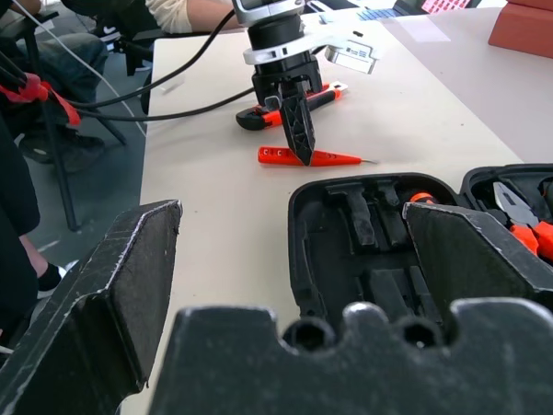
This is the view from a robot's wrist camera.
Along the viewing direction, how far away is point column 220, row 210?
about 33.2 cm
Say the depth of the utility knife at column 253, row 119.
about 40.8 cm
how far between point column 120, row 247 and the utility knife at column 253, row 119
about 35.9 cm
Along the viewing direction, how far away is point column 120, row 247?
about 6.6 cm
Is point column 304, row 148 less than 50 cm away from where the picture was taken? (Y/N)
Y
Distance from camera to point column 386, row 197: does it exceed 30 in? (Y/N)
N
